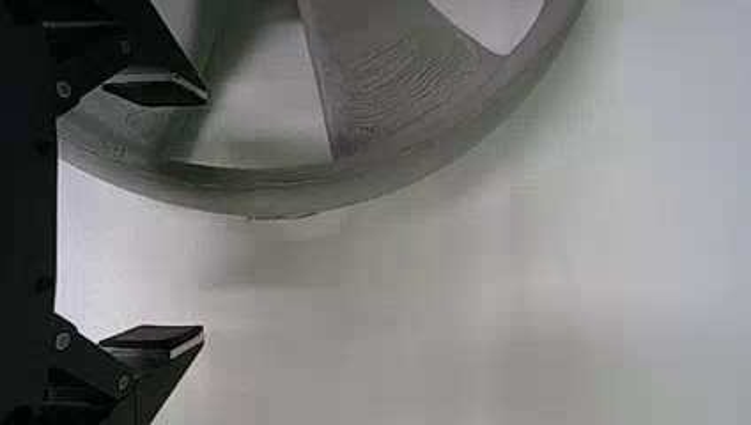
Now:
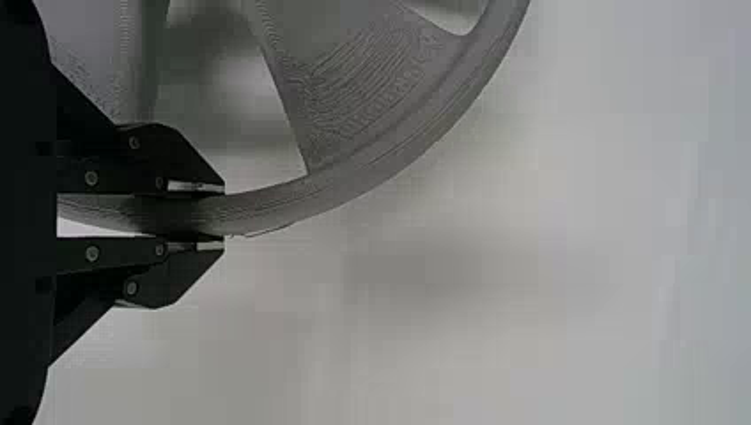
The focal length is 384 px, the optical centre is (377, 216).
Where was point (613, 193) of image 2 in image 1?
out of view
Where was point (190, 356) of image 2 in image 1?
[317, 376]
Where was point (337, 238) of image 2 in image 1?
[491, 212]
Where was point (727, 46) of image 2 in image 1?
out of view
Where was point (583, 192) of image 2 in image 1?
out of view
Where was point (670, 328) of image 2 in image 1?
out of view
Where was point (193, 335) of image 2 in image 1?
[320, 347]
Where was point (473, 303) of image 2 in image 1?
[700, 300]
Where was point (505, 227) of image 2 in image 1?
[724, 187]
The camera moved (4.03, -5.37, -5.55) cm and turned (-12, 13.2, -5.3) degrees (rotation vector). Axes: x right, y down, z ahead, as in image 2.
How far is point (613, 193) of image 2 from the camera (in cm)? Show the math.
In image 1: out of view, so can't triangulate
Depth by eye ≈ 31.0 cm
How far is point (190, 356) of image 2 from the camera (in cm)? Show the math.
In image 1: (317, 376)
Lens distortion: small
Corrected for the turn = (317, 376) rotated by (12, -13.2, 5.3) degrees = (217, 285)
Parallax in y = 285 - 356 = -71 px
Pixels from centre = 285 - 216 = 69 px
Depth = (focal length × move down - pixels from centre × move ahead) / parallax = (384 × (-5.37) - 69 × (-5.55)) / (-71) = (-2062.08 - (-382.95)) / (-71) = -1679.13 / (-71) = 23.6 cm
